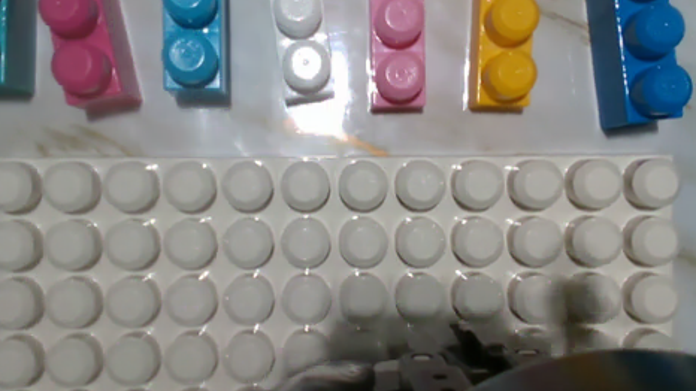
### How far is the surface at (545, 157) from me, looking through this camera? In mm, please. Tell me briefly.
Approximately 385 mm.

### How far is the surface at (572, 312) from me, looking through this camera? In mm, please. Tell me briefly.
Approximately 380 mm.

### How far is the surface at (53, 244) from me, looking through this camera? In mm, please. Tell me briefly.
Approximately 362 mm.

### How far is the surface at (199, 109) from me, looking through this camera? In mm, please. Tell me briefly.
Approximately 404 mm.

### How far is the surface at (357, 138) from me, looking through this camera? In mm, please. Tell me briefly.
Approximately 408 mm.

